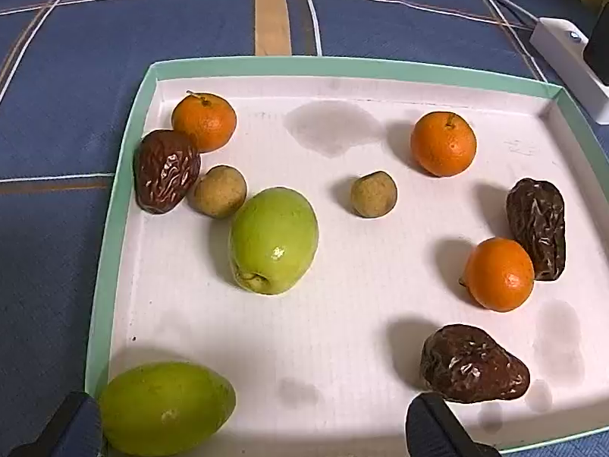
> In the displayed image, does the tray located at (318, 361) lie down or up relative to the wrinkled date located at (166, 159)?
Down.
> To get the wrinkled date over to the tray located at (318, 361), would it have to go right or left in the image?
Right.
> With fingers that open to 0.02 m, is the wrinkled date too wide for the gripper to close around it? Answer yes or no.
Yes.
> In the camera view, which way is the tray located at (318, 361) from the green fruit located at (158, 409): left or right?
Right.
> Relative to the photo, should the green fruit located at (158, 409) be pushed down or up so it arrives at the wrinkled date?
Up.
